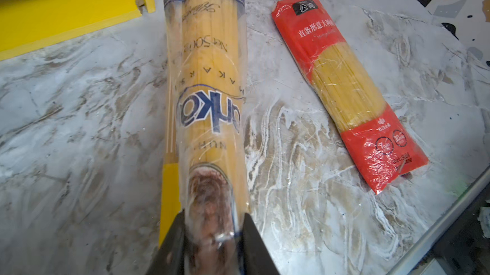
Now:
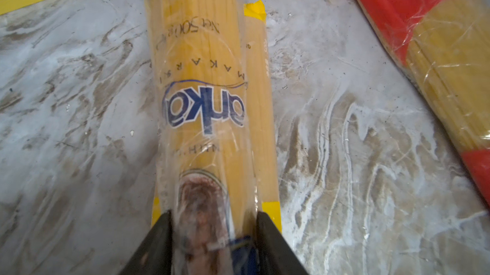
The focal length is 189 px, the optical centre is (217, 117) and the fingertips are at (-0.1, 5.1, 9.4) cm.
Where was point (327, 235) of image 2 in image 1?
[267, 184]
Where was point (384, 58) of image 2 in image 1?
[301, 79]
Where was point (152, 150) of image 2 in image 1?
[158, 139]
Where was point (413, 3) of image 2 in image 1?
[313, 48]
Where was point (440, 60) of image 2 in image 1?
[327, 81]
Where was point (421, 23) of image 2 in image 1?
[317, 60]
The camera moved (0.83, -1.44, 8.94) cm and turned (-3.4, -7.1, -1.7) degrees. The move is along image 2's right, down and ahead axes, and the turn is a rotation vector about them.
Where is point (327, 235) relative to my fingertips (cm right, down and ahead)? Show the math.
In image 1: (267, 184)
Lens distortion: small
Without the rotation = (267, 184) rotated by (3.4, 7.1, 1.7) degrees = (290, 176)
Shift in y = 176 − 235 = -59 px
Pixels from centre = 176 − 117 = 59 px
Depth = (focal length × move down − pixels from centre × move ahead) ÷ shift = (189 × (-1.44) − 59 × 8.94) ÷ (-59) = (-272.16 − 527.46) ÷ (-59) = -799.62 ÷ (-59) = 13.6 cm
Right of the camera ≈ 8.0 cm
Down from the camera ≈ 8.0 cm
From the fingertips = (right, down, depth) − fingertips = (8.0, 8.0, 13.6) − (-0.1, 5.1, 9.4) = (8.1, 2.9, 4.2) cm
Between the fingers? no
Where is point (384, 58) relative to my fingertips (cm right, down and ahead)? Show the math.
In image 1: (301, 79)
Lens distortion: small
Without the rotation = (301, 79) rotated by (3.4, 7.1, 1.7) degrees = (334, 67)
Shift in x = 334 − 384 = -50 px
Pixels from centre = 334 − 217 = 117 px
Depth = (focal length × move right − pixels from centre × move ahead) ÷ shift = (189 × 0.83 − 117 × 8.94) ÷ (-50) = (156.87 − 1045.98) ÷ (-50) = -889.11 ÷ (-50) = 17.8 cm
Right of the camera ≈ 15.7 cm
Down from the camera ≈ -5.3 cm
From the fingertips = (right, down, depth) − fingertips = (15.7, -5.3, 17.8) − (-0.1, 5.1, 9.4) = (15.8, -10.4, 8.4) cm
Between the fingers? no
